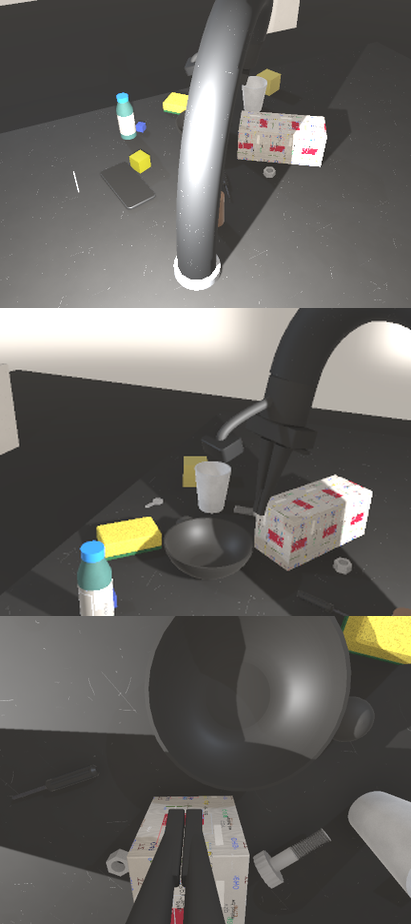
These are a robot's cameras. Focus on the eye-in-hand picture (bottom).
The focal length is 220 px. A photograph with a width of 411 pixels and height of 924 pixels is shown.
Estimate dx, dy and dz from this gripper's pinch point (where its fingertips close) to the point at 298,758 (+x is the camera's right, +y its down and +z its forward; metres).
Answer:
(0.092, -0.036, 0.056)

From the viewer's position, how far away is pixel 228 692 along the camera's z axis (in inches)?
8.02

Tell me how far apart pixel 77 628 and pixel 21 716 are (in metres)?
0.10

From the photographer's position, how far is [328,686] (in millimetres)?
174

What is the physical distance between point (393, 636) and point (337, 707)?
66 mm

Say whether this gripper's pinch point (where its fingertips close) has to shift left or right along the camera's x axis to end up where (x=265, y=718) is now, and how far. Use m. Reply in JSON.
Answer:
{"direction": "right", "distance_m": 0.070}

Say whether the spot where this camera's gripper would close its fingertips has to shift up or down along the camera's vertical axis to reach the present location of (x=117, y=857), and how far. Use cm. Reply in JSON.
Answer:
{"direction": "down", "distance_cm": 7.4}

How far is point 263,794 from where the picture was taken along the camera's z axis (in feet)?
0.80

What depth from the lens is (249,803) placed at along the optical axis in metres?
0.25

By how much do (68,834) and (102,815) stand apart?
0.05 meters

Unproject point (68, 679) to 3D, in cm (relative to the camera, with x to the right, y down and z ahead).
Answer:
(-12.7, -8.3, 20.2)

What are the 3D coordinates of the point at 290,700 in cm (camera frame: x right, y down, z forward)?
(7.7, -6.4, 20.1)

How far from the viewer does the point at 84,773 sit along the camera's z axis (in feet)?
0.72

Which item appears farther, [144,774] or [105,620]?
[144,774]

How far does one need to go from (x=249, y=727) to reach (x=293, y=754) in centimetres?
4.9

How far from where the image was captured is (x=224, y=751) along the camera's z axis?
0.21m

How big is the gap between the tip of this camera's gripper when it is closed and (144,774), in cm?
11.7

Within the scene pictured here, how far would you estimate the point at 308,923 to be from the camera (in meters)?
0.32

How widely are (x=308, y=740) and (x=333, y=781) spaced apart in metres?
0.08

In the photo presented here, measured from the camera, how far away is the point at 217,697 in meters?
0.20

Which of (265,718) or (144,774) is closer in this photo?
(265,718)

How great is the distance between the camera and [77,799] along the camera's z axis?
0.797ft

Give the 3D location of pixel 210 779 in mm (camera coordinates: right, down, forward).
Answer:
(4, 8, 188)

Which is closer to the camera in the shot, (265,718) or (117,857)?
(265,718)

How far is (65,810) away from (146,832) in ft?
0.42
